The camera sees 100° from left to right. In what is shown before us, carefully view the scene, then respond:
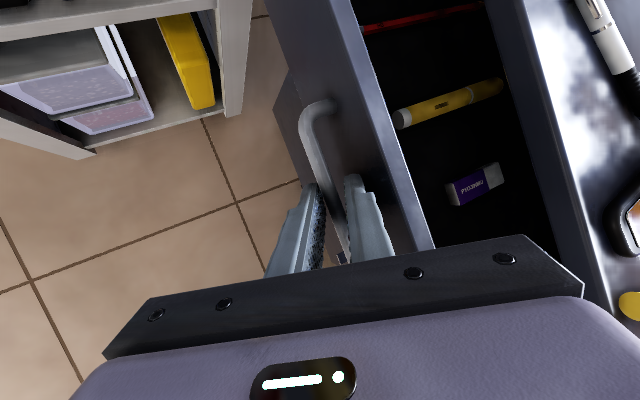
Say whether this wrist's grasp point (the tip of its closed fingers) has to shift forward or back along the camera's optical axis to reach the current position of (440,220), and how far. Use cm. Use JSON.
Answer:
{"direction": "forward", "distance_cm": 6.5}

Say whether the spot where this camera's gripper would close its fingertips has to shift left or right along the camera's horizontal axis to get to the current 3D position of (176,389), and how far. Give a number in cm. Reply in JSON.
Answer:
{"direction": "left", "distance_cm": 3.8}

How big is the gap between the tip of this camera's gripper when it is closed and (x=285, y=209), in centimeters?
59.3

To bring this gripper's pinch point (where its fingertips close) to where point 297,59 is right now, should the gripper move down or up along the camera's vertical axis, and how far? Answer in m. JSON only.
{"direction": "up", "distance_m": 0.100}

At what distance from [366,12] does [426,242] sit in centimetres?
20.2

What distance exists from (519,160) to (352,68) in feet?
0.792

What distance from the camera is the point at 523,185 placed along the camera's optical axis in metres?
0.285

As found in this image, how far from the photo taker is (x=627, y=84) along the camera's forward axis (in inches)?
6.73

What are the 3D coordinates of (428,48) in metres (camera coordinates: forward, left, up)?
(0.251, -0.101, 0.141)

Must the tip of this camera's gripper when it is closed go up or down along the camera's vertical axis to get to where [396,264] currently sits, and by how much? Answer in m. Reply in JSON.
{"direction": "down", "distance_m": 0.020}

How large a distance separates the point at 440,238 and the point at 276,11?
23.3 cm

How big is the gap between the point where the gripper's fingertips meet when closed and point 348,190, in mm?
32

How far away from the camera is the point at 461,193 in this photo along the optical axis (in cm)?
24.4

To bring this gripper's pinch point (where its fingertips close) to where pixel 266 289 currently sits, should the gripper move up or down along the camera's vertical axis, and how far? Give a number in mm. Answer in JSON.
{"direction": "down", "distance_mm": 28}

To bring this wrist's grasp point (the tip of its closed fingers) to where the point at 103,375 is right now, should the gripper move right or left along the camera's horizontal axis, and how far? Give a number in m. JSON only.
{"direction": "left", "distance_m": 0.058}

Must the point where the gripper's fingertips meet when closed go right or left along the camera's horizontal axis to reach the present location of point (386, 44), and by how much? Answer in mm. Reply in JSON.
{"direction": "right", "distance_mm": 48}

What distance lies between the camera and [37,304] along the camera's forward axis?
0.592 m

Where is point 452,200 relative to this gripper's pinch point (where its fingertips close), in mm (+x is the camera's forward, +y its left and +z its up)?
(63, -112, -4)

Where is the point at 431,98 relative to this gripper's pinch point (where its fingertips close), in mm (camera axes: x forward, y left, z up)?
(65, -94, 91)

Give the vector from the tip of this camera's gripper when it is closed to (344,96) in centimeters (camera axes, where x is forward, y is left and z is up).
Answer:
(-2.6, -0.4, 5.8)
